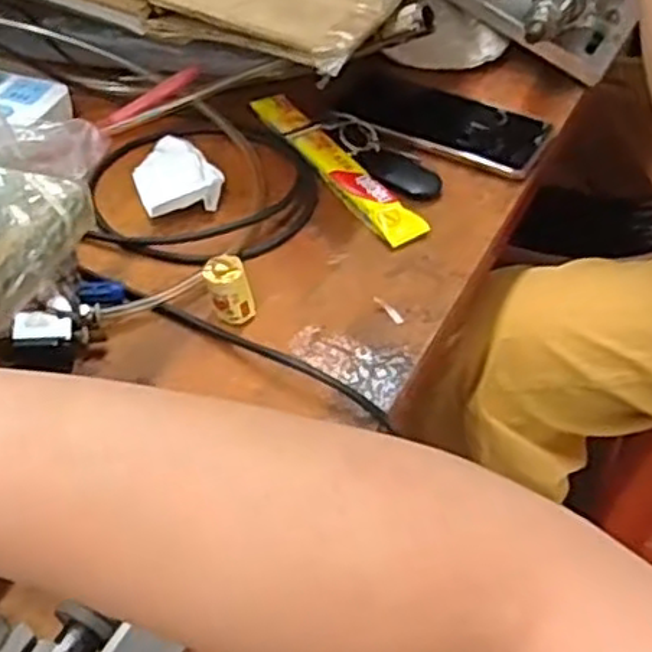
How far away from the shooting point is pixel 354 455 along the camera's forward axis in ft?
0.691

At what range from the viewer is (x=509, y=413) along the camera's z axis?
671 mm

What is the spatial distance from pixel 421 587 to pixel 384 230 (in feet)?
1.346

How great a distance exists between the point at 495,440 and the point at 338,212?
0.223 m

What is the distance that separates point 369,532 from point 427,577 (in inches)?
0.61

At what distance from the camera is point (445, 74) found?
0.735 meters

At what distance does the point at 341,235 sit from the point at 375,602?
0.413 metres

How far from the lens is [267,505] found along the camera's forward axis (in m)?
0.197

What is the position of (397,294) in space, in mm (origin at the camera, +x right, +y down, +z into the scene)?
(44, -21, 549)

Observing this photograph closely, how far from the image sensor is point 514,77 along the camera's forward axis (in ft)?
2.426

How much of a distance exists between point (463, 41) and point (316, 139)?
183 millimetres

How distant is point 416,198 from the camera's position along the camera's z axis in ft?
2.020

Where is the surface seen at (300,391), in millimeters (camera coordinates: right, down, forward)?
(-17, 37, 493)

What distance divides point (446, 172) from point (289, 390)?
0.238 metres

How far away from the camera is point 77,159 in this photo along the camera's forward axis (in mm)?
610

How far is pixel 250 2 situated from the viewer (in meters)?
0.547

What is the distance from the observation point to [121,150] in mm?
635

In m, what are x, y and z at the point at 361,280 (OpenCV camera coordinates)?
(0.021, -0.031, 0.556)
